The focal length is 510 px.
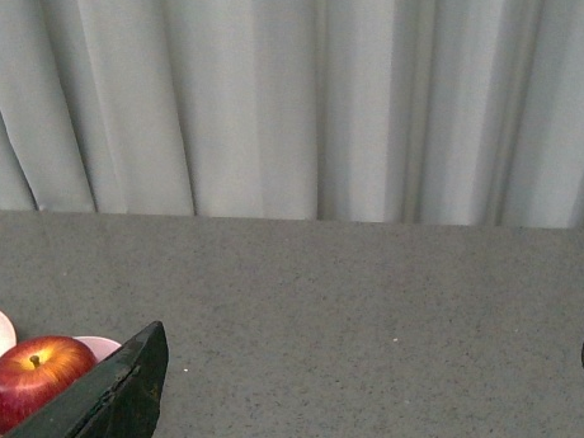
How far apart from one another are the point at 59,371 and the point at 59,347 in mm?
23

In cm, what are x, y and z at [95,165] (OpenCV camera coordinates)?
(-27.4, -7.5, 72.6)

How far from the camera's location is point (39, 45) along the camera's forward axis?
2.063ft

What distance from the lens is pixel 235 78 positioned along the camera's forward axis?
625 millimetres

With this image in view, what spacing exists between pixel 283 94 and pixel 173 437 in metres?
0.40

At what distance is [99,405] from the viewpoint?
76mm

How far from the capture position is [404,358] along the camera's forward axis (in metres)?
0.48

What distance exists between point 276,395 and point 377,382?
9.3cm

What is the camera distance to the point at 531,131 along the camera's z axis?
2.162 ft

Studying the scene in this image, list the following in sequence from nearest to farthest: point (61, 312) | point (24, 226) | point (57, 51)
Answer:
point (61, 312) < point (57, 51) < point (24, 226)

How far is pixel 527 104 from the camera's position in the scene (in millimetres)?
647

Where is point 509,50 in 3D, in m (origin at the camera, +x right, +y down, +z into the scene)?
(0.261, -0.203, 0.588)

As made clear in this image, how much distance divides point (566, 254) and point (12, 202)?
76.7 cm

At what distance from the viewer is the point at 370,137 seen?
658mm

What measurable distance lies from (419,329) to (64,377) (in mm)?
326

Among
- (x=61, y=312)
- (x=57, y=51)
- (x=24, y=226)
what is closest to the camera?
(x=61, y=312)

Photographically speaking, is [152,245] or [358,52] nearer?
[358,52]

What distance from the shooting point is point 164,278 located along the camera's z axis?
0.61 metres

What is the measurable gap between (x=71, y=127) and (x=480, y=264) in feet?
1.85

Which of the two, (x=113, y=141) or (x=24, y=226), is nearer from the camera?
(x=113, y=141)

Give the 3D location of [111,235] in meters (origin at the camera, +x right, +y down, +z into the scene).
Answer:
(-0.242, 0.022, 0.694)

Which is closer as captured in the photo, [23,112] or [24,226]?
[23,112]

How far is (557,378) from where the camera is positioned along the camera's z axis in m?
0.45
